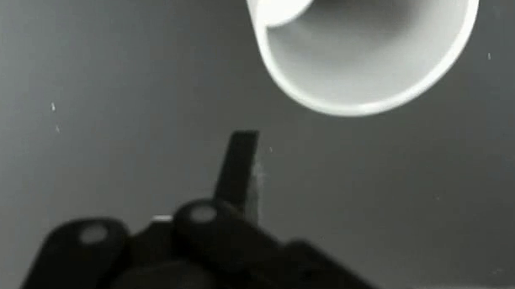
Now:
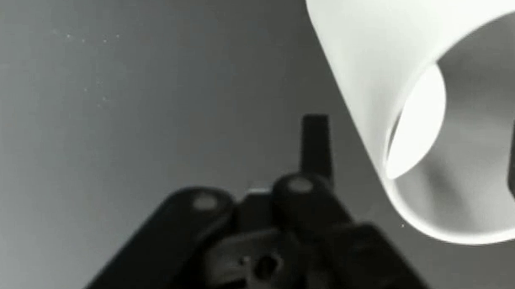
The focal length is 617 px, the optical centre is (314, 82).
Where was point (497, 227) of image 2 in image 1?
[333, 100]
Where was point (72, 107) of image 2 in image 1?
out of view
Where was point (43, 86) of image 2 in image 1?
out of view
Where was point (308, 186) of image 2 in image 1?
on the gripper
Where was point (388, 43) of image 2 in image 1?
out of view
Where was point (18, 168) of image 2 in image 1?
out of view
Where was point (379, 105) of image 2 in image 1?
out of view
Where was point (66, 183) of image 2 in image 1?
out of view
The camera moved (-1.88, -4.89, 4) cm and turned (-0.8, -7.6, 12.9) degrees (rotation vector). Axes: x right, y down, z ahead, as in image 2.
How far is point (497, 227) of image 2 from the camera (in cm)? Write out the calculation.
Same point in image 1: (333, 100)
Lens distortion: small
Without the rotation = (333, 100) rotated by (0.8, 7.6, -12.9) degrees = (418, 78)
Shift in y = 78 - 227 = -149 px
Pixels from centre = 78 - 82 = -4 px
Depth = (focal length * move down - pixels from centre * move ahead) / shift = (617 * (-4.89) - (-4) * 4) / (-149) = (-3017.13 - (-16)) / (-149) = -3001.13 / (-149) = 20.1 cm
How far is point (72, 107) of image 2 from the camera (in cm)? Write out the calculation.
Same point in image 1: out of view, so can't triangulate
Estimated depth ~ 28.1 cm
